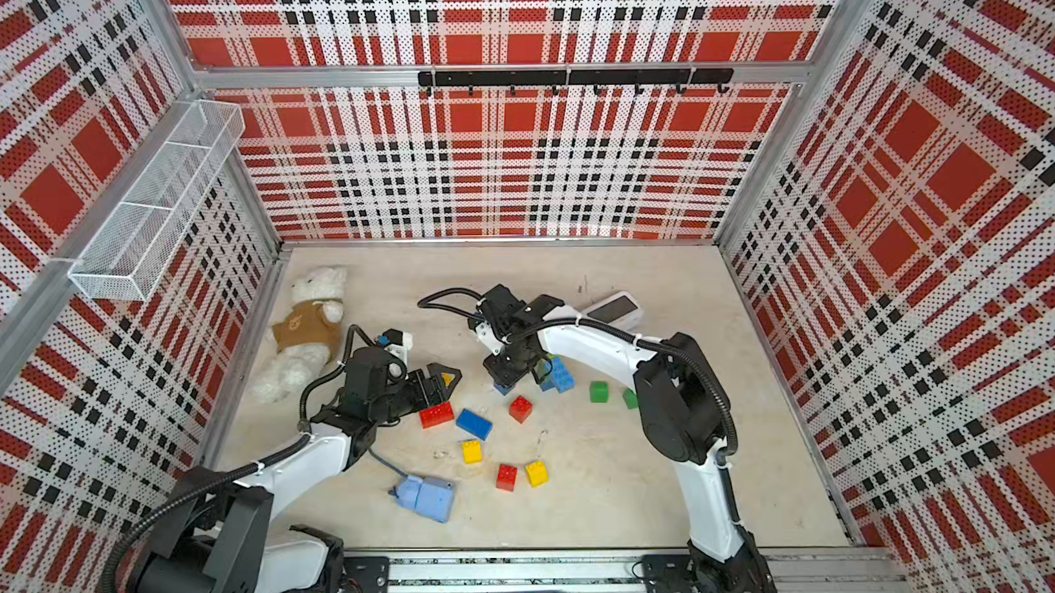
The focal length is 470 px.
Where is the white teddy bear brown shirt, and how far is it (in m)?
(304, 343), 0.934 m
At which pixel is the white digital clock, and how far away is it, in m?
(626, 313), 1.025 m
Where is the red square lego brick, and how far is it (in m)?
(506, 474), 0.824 m
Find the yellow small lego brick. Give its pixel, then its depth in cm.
(537, 473), 84.5 cm
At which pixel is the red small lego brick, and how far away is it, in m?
(520, 408), 0.902 m
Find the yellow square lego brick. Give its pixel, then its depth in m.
(471, 449), 0.868 m
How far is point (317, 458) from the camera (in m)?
0.566
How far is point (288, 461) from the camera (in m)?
0.524
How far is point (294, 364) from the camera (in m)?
0.876
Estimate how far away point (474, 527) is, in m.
0.804
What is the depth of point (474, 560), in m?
0.778
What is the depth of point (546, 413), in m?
0.944
